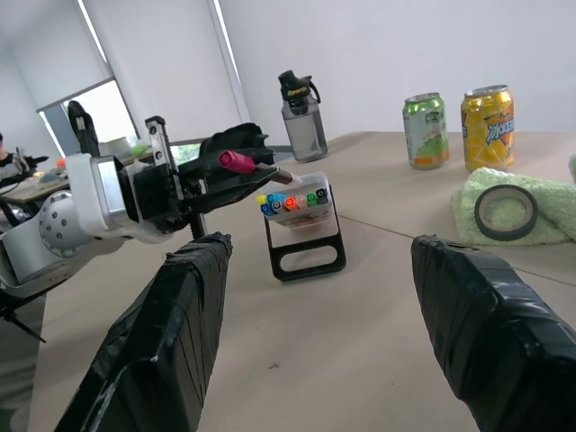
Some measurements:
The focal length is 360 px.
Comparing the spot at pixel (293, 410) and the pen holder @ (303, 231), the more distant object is the pen holder @ (303, 231).
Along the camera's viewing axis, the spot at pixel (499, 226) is 31.5 centimetres out.
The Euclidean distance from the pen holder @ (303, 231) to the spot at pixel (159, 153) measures 18.4 centimetres.
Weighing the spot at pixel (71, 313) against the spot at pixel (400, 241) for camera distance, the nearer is the spot at pixel (400, 241).
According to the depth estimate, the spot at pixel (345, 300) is 31.3 centimetres from the camera.
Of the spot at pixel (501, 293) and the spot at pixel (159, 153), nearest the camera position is the spot at pixel (501, 293).
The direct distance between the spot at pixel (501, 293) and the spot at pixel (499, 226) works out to 29.5 centimetres.
